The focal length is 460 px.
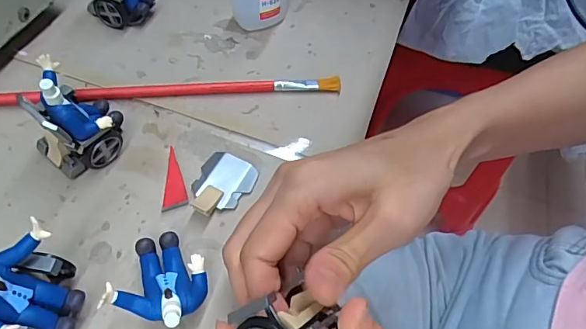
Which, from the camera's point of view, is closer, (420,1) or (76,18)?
(76,18)

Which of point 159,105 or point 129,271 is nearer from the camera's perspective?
point 129,271

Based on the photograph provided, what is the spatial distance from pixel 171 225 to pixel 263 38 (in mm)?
182

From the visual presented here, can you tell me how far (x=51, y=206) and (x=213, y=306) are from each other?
0.382ft

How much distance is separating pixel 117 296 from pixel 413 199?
0.145 m

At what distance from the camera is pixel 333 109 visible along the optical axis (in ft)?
1.113

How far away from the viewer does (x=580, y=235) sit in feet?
1.251

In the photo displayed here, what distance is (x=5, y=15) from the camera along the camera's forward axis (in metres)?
0.309

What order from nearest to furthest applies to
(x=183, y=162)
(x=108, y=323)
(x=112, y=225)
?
(x=108, y=323)
(x=112, y=225)
(x=183, y=162)

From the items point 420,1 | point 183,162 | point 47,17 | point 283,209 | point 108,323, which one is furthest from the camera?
point 420,1

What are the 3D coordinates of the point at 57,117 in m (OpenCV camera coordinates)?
(-0.129, -0.026, 0.247)

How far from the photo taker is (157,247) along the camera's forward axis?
252mm

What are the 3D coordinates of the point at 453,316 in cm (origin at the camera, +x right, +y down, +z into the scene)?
(12.7, 12.1, 37.3)

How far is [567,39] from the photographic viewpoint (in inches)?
24.66

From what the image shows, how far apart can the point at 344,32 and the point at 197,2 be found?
0.421 feet

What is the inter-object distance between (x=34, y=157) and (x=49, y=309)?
11.2cm

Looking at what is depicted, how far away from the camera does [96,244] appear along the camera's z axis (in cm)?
26.0

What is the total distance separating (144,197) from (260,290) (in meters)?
0.113

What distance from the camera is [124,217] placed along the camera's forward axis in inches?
10.67

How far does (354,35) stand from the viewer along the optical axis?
39.4 centimetres

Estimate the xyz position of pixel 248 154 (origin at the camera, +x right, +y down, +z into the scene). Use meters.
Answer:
(-0.030, -0.006, 0.305)

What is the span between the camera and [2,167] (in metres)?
0.281
